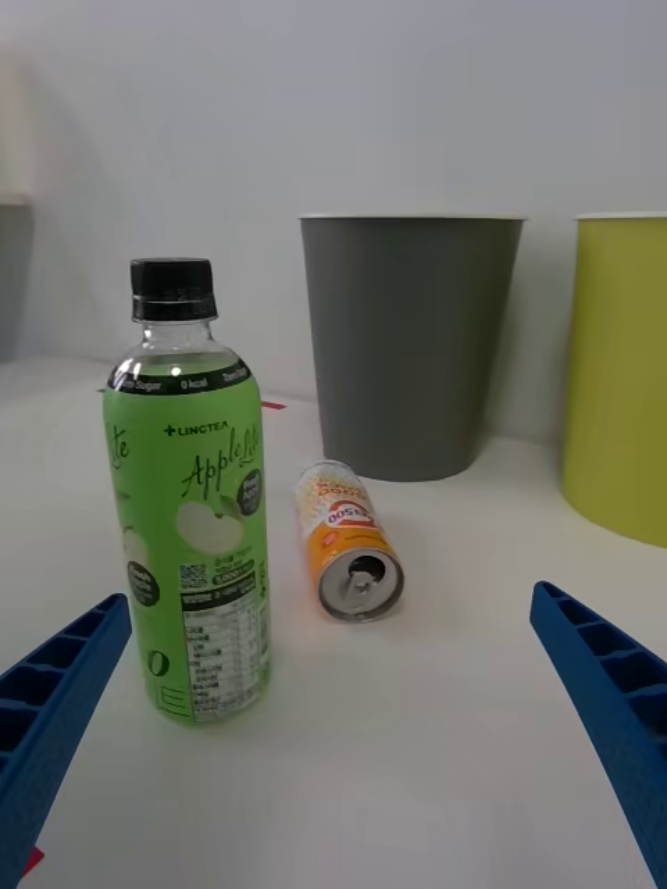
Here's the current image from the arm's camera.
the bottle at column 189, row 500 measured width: 6 cm
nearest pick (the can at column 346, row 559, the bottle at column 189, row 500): the bottle
